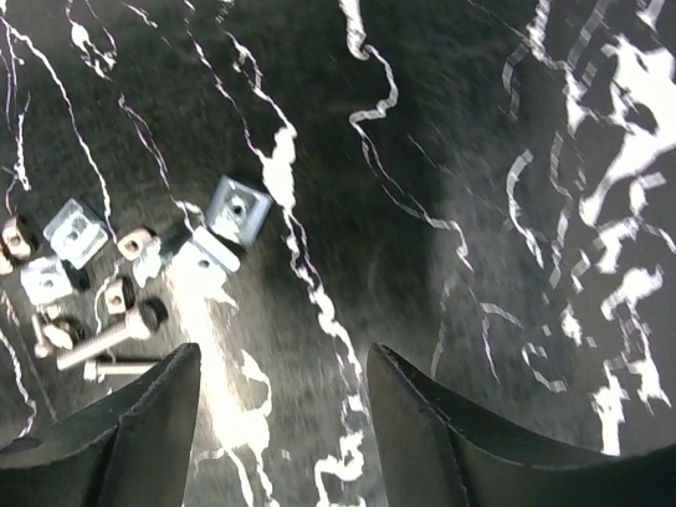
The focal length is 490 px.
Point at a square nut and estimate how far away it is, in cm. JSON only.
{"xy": [14, 232], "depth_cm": 18.9}
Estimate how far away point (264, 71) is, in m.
0.168
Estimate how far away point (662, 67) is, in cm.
15.6
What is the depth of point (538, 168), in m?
0.168
